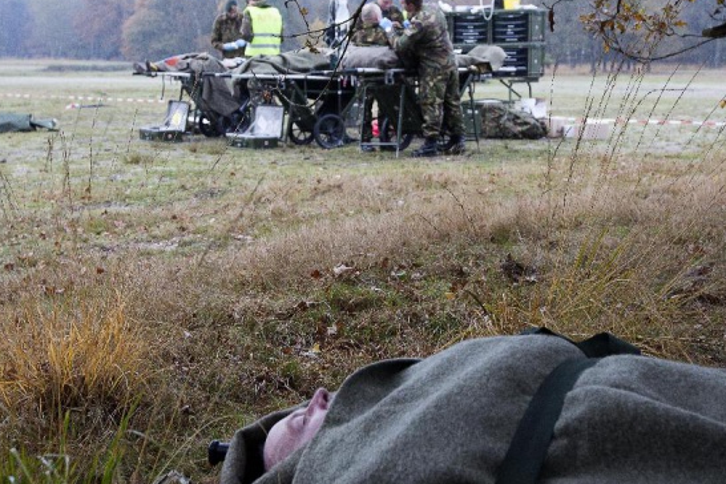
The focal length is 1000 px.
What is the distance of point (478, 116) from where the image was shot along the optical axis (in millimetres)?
15884

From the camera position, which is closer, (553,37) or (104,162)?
(104,162)

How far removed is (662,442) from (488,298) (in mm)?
3108

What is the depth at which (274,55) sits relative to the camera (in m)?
15.8

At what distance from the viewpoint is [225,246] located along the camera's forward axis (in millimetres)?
7110

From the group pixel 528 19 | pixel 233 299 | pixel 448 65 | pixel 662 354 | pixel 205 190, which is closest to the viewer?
pixel 662 354

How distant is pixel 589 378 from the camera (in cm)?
203

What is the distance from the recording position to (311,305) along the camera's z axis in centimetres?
517

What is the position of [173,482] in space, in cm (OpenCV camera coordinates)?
(-58, 74, 301)

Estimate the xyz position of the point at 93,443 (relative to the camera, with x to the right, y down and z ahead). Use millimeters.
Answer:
(-955, 715, 3475)

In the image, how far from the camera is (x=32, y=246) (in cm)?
741

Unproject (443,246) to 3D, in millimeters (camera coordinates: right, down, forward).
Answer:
(517, 31, 6507)

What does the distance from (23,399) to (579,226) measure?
4.36 meters

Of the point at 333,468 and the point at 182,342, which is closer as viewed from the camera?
the point at 333,468

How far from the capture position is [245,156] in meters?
14.3

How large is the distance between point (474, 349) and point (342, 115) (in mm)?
13508

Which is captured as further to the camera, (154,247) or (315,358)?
(154,247)

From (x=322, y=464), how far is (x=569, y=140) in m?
13.9

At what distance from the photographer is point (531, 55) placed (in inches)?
810

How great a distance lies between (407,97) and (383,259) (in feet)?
28.7

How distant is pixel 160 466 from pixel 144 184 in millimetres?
7553

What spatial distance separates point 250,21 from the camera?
660 inches

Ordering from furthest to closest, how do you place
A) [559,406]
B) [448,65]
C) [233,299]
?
[448,65] → [233,299] → [559,406]
